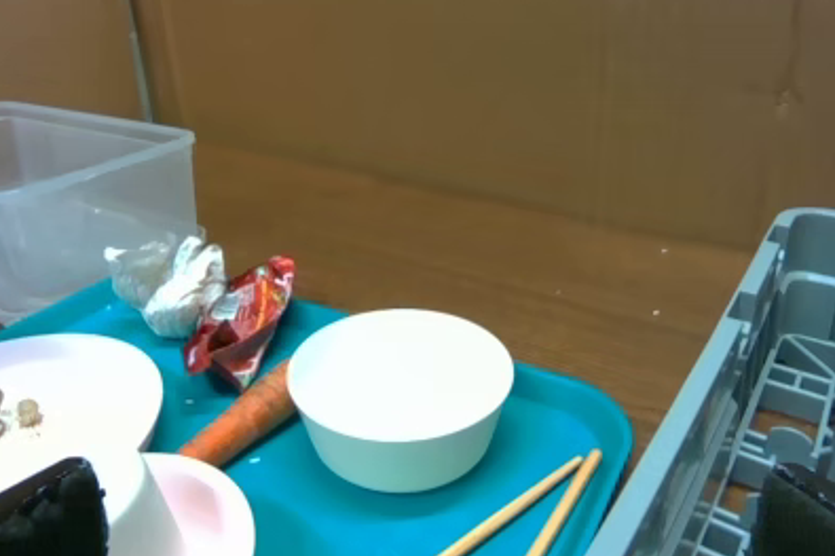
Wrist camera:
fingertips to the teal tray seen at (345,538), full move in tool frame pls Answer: 3.9 centimeters left, 18.6 centimeters down, 16.3 centimeters forward.
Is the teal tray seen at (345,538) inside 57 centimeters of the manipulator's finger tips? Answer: Yes.
